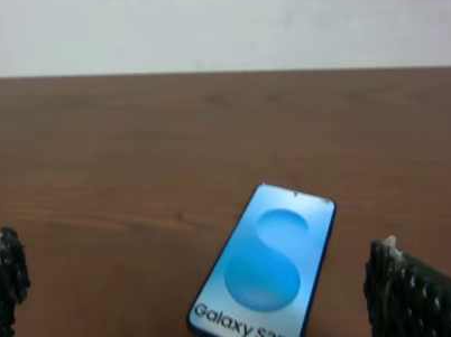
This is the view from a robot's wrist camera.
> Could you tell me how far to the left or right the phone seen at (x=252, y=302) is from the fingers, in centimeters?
3.7 cm to the right
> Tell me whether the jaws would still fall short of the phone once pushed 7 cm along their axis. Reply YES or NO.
YES
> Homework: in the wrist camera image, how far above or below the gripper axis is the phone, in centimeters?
14.1 cm down
